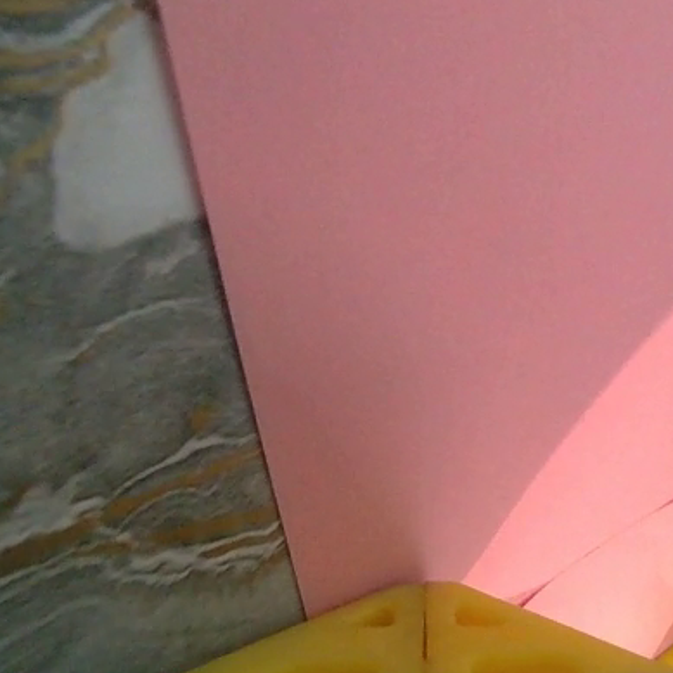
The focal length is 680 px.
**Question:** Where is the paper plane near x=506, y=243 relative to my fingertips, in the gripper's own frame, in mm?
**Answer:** Right: 10 millimeters, up: 49 millimeters and forward: 14 millimeters

